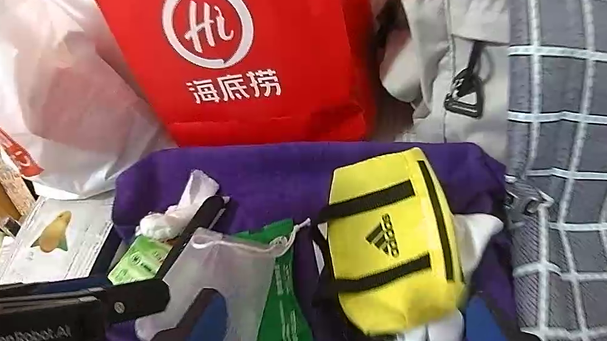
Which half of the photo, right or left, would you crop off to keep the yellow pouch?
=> left
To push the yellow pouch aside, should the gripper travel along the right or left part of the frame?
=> right
